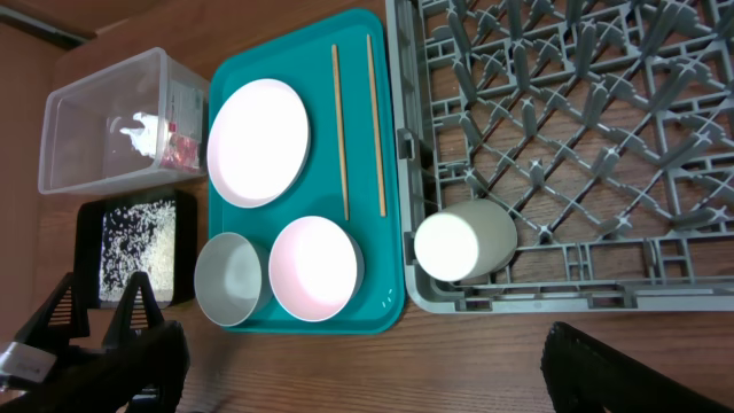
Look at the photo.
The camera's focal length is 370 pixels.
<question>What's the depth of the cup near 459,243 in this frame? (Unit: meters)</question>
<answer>0.296</answer>
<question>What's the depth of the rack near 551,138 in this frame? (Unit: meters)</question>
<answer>0.369</answer>
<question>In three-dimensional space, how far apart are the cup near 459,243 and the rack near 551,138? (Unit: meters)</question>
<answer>0.164</answer>
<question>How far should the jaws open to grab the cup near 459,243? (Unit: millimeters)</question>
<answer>63</answer>
